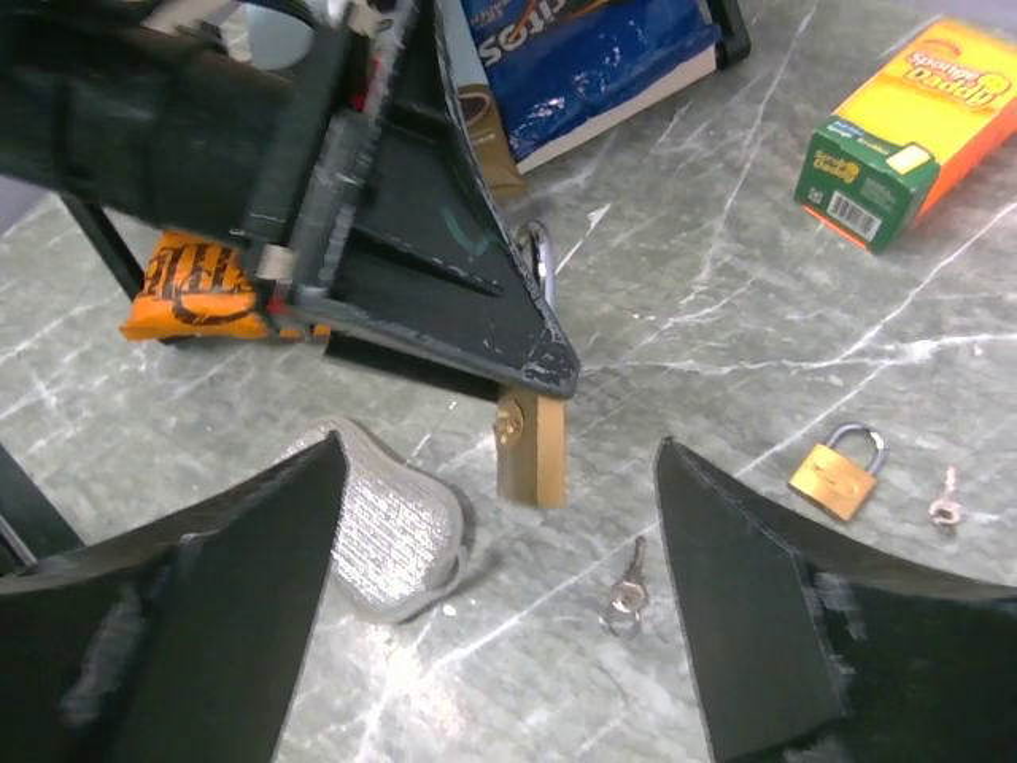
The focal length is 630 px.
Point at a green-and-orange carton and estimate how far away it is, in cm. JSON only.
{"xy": [916, 127], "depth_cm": 36.8}
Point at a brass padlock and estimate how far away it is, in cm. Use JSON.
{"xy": [828, 477], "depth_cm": 35.4}
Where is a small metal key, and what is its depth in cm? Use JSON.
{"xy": [626, 603], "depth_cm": 36.1}
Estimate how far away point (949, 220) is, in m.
0.412
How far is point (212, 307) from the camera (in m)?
0.438
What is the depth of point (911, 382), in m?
0.377
